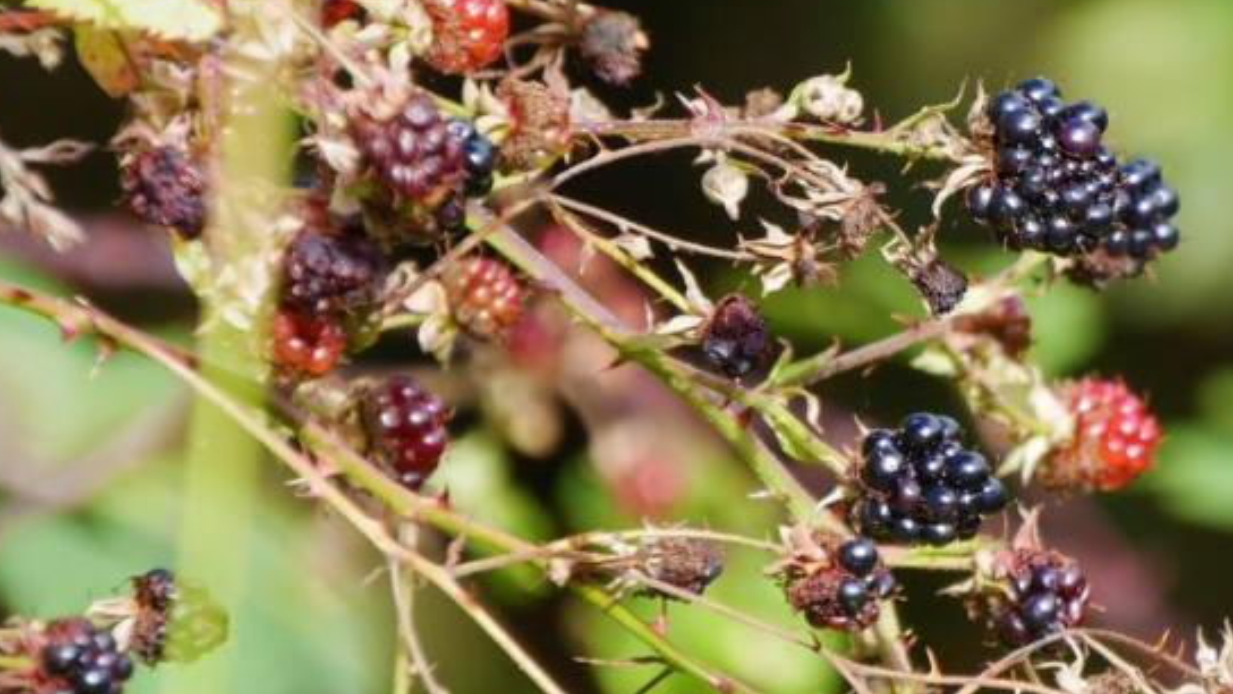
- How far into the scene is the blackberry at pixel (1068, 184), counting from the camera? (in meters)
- About 0.336 meters.
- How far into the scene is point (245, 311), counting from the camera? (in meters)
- About 0.336 meters.
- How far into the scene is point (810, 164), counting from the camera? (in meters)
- About 0.343 meters.
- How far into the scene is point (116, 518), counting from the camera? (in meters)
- About 0.485 meters.
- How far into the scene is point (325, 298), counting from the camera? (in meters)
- About 0.333 meters.
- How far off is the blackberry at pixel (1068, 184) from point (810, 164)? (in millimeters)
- Straight line: 25 millimeters.
